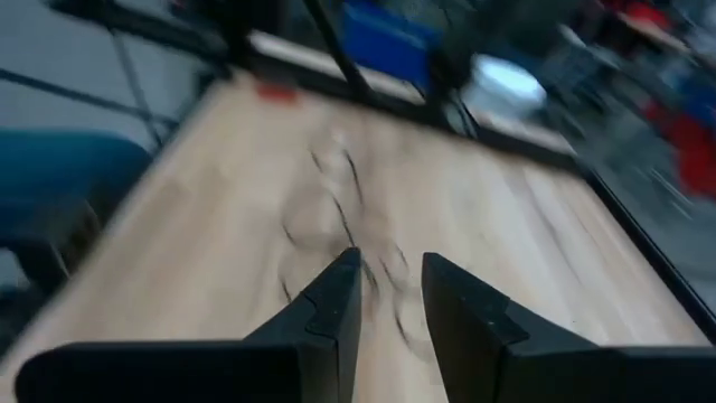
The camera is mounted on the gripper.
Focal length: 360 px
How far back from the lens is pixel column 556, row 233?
55.0 cm.
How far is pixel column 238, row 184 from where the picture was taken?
40.7 cm.
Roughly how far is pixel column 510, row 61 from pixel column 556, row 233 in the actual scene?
248.5 cm.
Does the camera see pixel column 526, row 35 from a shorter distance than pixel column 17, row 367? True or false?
False.
